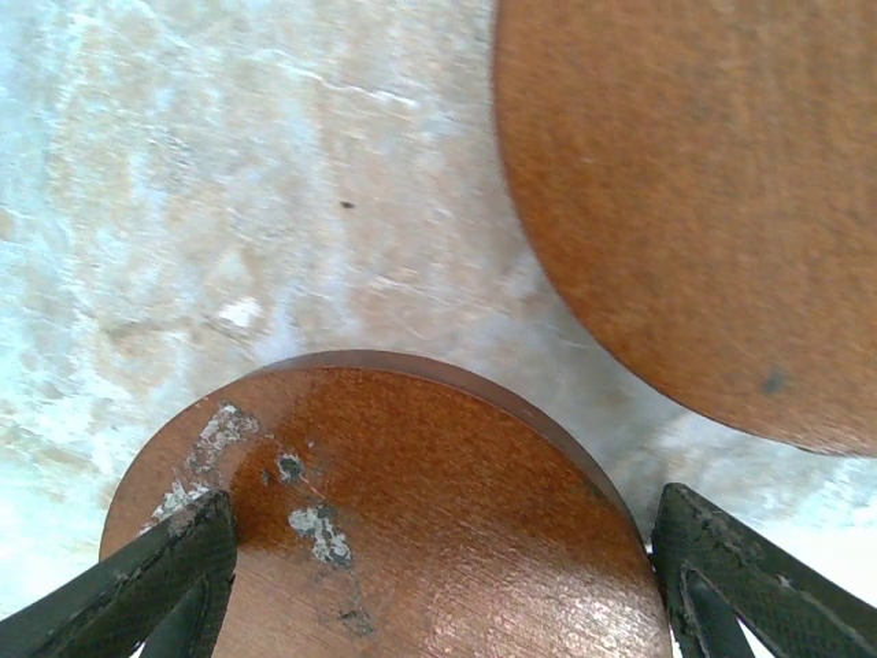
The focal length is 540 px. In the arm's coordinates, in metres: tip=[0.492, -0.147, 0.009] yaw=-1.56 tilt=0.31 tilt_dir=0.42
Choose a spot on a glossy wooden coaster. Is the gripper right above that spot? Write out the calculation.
Glossy wooden coaster: pixel (421, 517)
Going straight down, the gripper lands at: (444, 516)
Gap right in the image ≈ -0.003 m
Gap up in the image ≈ 0.002 m
Image right, in the arm's axes = (cos(yaw), sin(yaw)) = (cos(-1.56), sin(-1.56)) = (0.011, -1.000)
Image up, in the arm's axes = (-sin(yaw), cos(yaw)) = (1.000, 0.011)
Move = gap right × image right + gap up × image up = -0.003 × (0.011, -1.000) + 0.002 × (1.000, 0.011) = (0.002, 0.003) m
Target = tip + move = (0.492, -0.147) + (0.002, 0.003) = (0.494, -0.144) m
Distance to move = √(0.002² + 0.003²) = 0.004 m
Lined up (within 0.02 m)? 0.004 < 0.02, so yes
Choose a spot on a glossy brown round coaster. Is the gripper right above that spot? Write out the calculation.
Glossy brown round coaster: pixel (689, 154)
Going straight down, the gripper lands at: (444, 516)
Gap right in the image ≈ 0.035 m
Gap up in the image ≈ 0.061 m
Image right, in the arm's axes = (cos(yaw), sin(yaw)) = (cos(-1.56), sin(-1.56)) = (0.011, -1.000)
Image up, in the arm's axes = (-sin(yaw), cos(yaw)) = (1.000, 0.011)
Move = gap right × image right + gap up × image up = 0.035 × (0.011, -1.000) + 0.061 × (1.000, 0.011) = (0.061, -0.034) m
Target = tip + move = (0.492, -0.147) + (0.061, -0.034) = (0.553, -0.181) m
Distance to move = √(0.061² + (-0.034)²) = 0.070 m
Lined up (within 0.02 m)? 0.070 ≥ 0.02, so no
